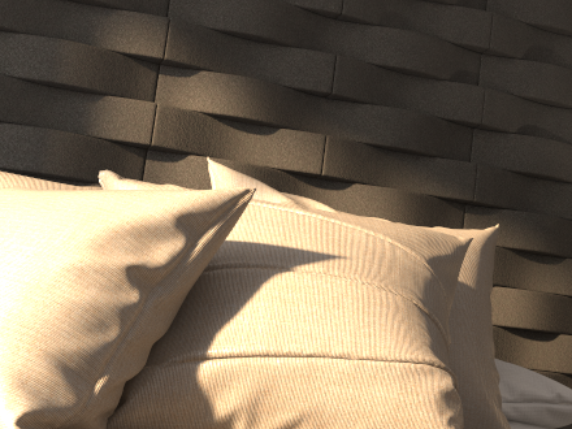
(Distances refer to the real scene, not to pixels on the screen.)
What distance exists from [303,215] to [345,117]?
102cm

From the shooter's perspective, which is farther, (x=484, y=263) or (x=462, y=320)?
(x=484, y=263)

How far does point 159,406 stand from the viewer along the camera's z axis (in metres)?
1.55

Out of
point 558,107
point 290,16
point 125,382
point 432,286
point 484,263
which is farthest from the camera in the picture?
point 558,107

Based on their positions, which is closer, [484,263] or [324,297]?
[324,297]

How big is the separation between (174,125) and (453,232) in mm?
740

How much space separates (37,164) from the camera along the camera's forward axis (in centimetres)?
255

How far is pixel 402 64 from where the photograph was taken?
2809 mm

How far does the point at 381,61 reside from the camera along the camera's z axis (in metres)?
2.81

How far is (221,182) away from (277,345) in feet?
2.21

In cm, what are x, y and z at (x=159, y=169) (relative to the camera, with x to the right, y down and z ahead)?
(-28, -10, 267)

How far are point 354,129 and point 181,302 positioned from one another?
126 centimetres

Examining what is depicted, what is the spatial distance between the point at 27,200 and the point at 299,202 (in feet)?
2.19

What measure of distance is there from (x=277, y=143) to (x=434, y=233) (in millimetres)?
841

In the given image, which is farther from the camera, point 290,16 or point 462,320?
point 290,16

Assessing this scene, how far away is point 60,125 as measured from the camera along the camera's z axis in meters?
2.61

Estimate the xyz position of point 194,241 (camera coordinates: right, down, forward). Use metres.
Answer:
(-0.12, 0.04, 1.59)

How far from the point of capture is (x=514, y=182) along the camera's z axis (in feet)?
9.49

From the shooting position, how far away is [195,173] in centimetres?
266

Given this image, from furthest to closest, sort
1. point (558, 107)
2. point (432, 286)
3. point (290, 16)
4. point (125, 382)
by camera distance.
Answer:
point (558, 107) → point (290, 16) → point (432, 286) → point (125, 382)

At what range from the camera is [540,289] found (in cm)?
290

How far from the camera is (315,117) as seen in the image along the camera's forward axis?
2.78 meters

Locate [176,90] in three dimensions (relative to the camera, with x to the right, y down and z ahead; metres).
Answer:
(-0.25, -0.29, 2.69)
